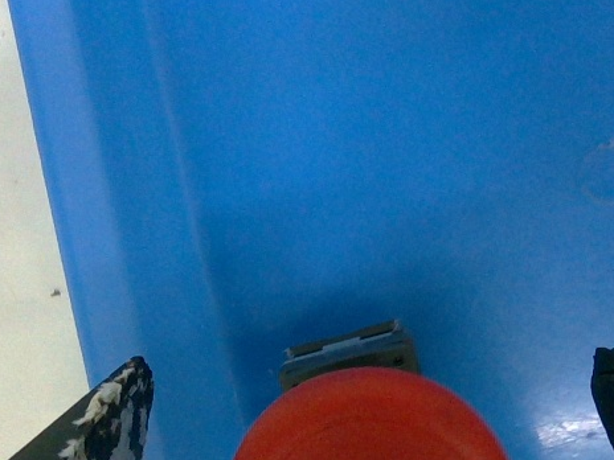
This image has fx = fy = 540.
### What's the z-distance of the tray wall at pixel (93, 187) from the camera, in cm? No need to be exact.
Somewhere near 13 centimeters.

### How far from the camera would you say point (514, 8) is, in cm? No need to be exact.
Around 15 centimeters.

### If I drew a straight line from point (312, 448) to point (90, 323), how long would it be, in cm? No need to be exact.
I get 7 centimeters.

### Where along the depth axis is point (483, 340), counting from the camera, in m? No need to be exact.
I'd estimate 0.14 meters.

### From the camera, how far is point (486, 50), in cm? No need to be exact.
15 centimeters or so.

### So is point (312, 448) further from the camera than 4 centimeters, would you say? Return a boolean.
True

